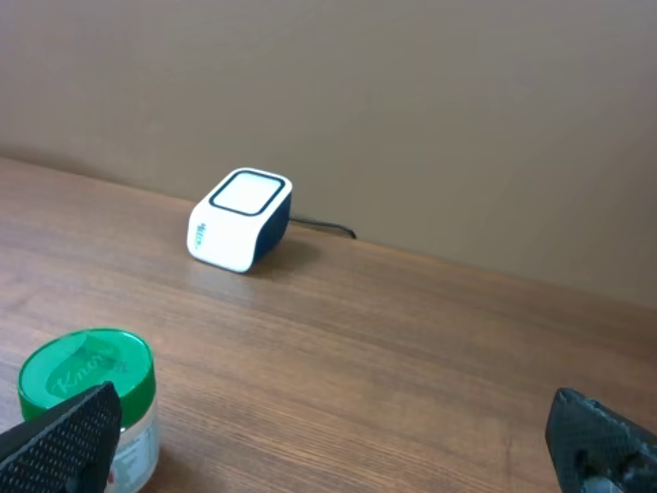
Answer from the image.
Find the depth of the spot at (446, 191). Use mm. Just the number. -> 594
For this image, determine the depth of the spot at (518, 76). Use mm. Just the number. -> 516
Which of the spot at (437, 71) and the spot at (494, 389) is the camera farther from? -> spot at (437, 71)
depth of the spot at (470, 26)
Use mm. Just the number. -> 508
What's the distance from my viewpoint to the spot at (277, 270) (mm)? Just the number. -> 539
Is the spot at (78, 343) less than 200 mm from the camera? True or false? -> false
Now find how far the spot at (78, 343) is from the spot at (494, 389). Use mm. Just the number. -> 332
